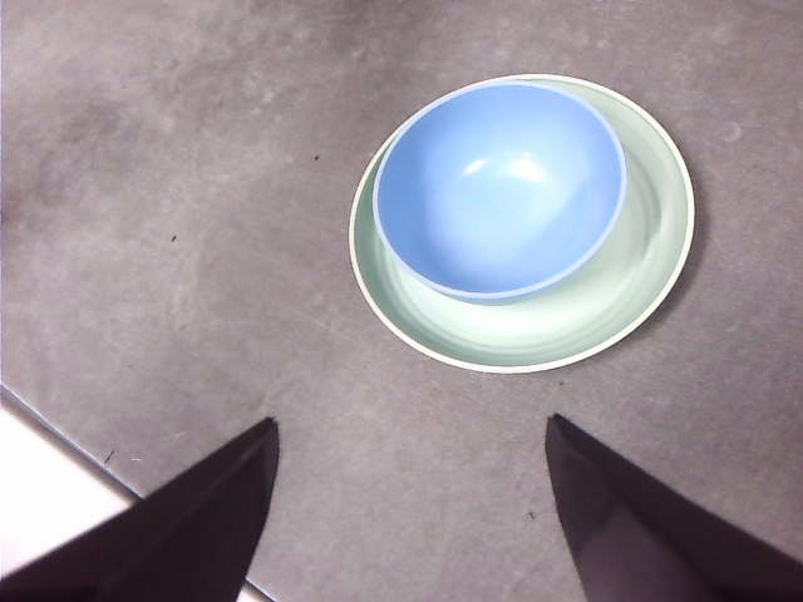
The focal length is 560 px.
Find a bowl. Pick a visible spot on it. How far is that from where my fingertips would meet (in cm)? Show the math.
Where the fingertips would meet: at (415, 435), depth ≈ 12.3 cm
Bowl: at (499, 188), depth ≈ 37.1 cm
Ahead = object depth - fingertip depth = 37.1 - 12.3 = 24.8 cm
Right of the fingertips ≈ 5.7 cm
Down from the fingertips ≈ -10.2 cm
Total distance = √(ahead² + right² + down²) = √(24.8² + 5.7² + (-10.2)²) = 27.4 cm
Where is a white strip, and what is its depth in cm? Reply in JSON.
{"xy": [38, 489], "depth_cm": 36.7}
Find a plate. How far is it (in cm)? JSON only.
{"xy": [590, 314], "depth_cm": 32.3}
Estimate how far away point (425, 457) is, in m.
0.318
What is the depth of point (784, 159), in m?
0.335
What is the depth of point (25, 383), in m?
0.404
